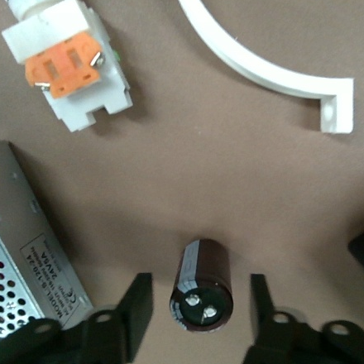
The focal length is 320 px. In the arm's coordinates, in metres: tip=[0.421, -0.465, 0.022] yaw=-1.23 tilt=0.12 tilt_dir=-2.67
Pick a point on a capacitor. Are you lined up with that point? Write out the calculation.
Capacitor: pixel (201, 285)
Spot straight below the gripper: (200, 302)
Gap right in the image ≈ 0.002 m
Gap up in the image ≈ 0.020 m
Image right, in the arm's axes = (cos(yaw), sin(yaw)) = (cos(-1.23), sin(-1.23)) = (0.334, -0.942)
Image up, in the arm's axes = (-sin(yaw), cos(yaw)) = (0.942, 0.334)
Move = gap right · image right + gap up · image up = 0.002 · (0.334, -0.942) + 0.020 · (0.942, 0.334) = (0.020, 0.005) m
Goal = tip + move = (0.421, -0.465) + (0.020, 0.005) = (0.441, -0.460) m
Length of the move = √(0.020² + 0.005²) = 0.021 m
Lined up (within 0.02 m)? 0.021 ≥ 0.02, so no
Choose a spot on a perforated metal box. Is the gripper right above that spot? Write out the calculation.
Perforated metal box: pixel (2, 261)
Spot straight below the gripper: (200, 302)
Gap right in the image ≈ -0.091 m
Gap up in the image ≈ 0.030 m
Image right, in the arm's axes = (cos(yaw), sin(yaw)) = (cos(-1.23), sin(-1.23)) = (0.334, -0.942)
Image up, in the arm's axes = (-sin(yaw), cos(yaw)) = (0.942, 0.334)
Move = gap right · image right + gap up · image up = -0.091 · (0.334, -0.942) + 0.030 · (0.942, 0.334) = (-0.002, 0.096) m
Goal = tip + move = (0.421, -0.465) + (-0.002, 0.096) = (0.419, -0.369) m
Length of the move = √((-0.002)² + 0.096²) = 0.096 m
Lined up (within 0.02 m)? 0.096 ≥ 0.02, so no
